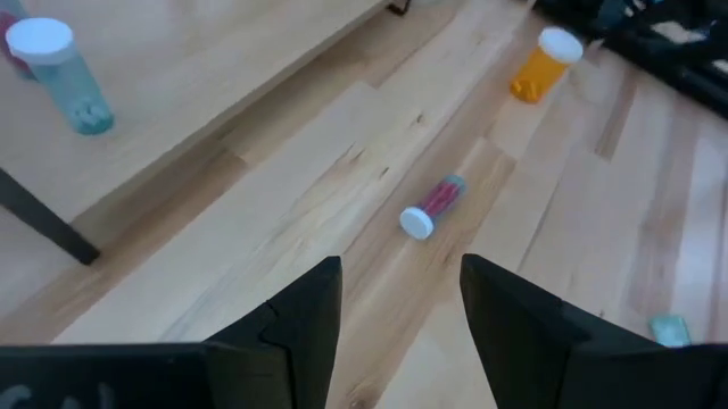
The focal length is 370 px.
Working up from the photo's lower edge, would the pink-red vial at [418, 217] be met sooner than the orange bottle at [560, 51]?
(1) yes (2) no

1

Which side edge of the image is the orange bottle at [560, 51] close to, left or right?
(1) left (2) right

2

Were the wrist camera rolled upside down about its lens axis, would the pink-red vial show up to the left or right of the orange bottle at [560, 51]?
(1) left (2) right

2

Scanning the photo from top to bottom, which of the orange bottle at [560, 51] or the pink-red vial would you reach first?
(1) the pink-red vial (2) the orange bottle

2

